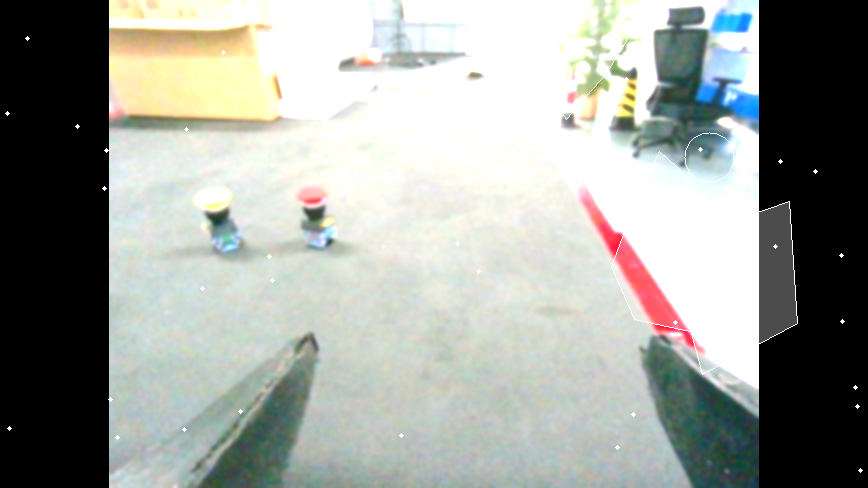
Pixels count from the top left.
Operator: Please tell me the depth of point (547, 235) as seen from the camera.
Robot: 612 mm.
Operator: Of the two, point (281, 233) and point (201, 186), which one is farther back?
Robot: Point (201, 186).
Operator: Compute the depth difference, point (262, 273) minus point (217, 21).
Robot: -556 mm.
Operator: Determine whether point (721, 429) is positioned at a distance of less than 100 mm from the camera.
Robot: Yes.
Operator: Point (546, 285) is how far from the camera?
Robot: 498 mm.
